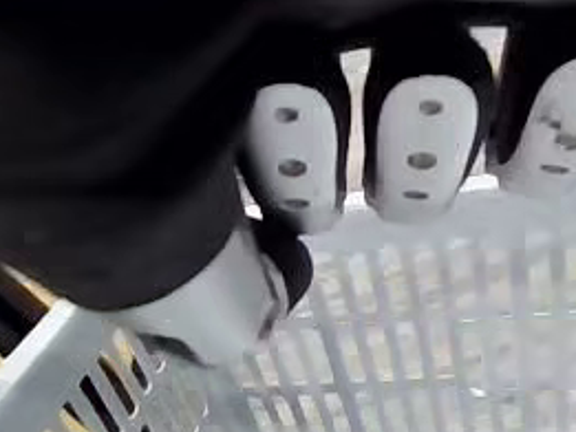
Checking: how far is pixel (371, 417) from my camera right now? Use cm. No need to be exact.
Roughly 34 centimetres
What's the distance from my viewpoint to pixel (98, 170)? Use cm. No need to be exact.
Roughly 7 centimetres
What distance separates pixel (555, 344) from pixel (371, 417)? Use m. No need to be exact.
Roughly 0.10 metres
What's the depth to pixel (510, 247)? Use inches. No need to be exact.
Roughly 10 inches
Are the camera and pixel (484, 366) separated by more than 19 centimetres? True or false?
True
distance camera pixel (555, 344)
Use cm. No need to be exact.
Roughly 28 centimetres
